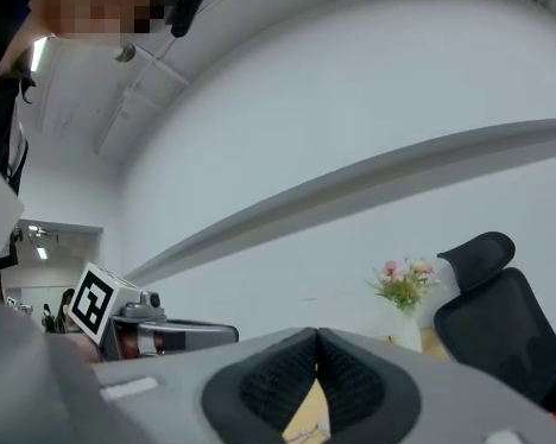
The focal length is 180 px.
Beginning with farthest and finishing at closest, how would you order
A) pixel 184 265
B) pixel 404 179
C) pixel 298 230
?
pixel 184 265
pixel 298 230
pixel 404 179

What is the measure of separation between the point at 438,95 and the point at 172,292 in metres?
2.329

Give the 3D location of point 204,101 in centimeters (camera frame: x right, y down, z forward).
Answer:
(-67.7, -105.4, 144.8)

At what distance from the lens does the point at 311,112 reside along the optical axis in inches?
33.03

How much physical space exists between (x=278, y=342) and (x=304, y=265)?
84.4cm

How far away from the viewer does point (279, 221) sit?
1026 millimetres

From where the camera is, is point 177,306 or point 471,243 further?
point 177,306

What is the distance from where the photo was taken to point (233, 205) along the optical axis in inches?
39.18

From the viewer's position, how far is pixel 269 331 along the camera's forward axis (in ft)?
3.139

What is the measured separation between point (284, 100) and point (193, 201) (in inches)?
33.81

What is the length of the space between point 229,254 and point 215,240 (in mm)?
180

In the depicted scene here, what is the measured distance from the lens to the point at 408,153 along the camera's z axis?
0.628 m

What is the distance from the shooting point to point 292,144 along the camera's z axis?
2.814 feet

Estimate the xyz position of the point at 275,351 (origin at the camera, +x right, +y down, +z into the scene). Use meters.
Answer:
(-0.004, 0.060, 0.073)

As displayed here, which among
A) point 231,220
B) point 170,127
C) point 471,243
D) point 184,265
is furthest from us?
point 170,127

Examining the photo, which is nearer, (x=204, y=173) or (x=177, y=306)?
(x=204, y=173)

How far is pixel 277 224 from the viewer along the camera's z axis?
1.030 m

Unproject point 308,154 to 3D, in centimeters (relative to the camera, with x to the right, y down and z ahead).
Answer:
(13.1, -31.2, 80.1)

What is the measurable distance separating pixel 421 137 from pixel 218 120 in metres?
1.287

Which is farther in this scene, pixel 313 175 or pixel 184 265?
pixel 184 265

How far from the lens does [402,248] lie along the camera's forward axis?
667 millimetres

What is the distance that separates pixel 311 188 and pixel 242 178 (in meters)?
0.386

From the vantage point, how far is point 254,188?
3.058ft
